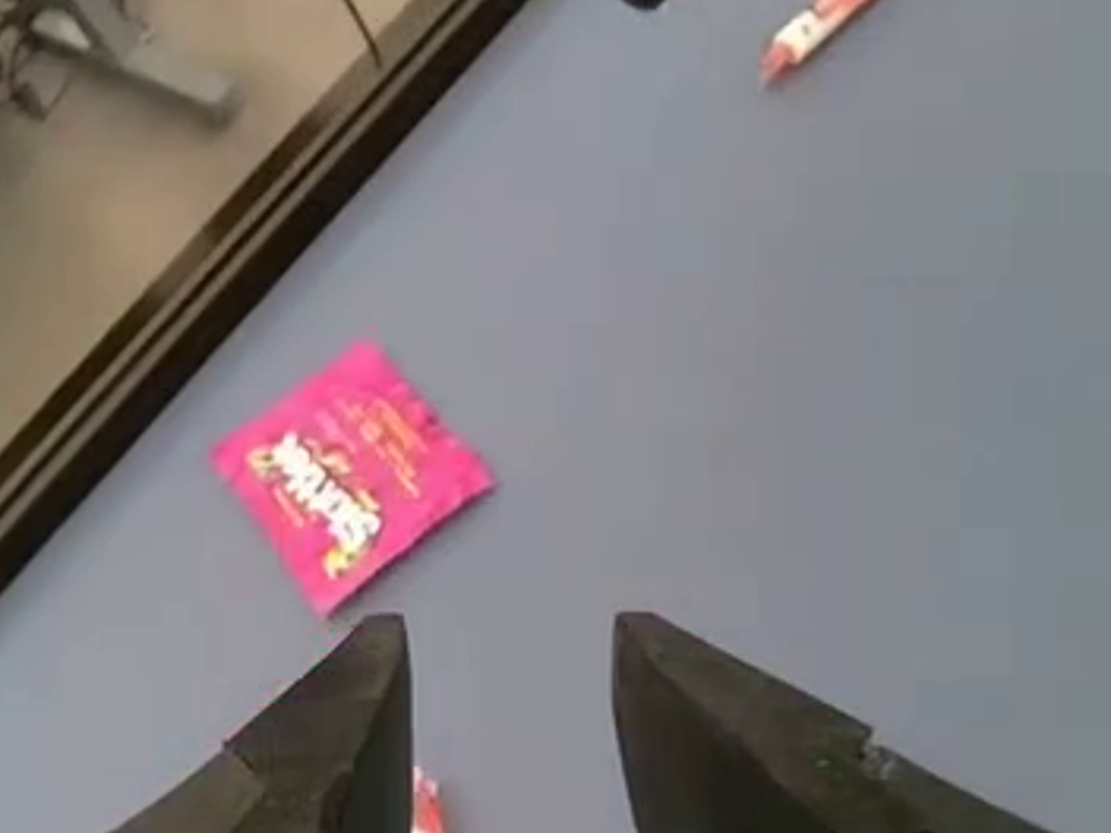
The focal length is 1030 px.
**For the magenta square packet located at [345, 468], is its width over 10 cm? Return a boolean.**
False

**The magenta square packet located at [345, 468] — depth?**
Depth: 14.2 in.

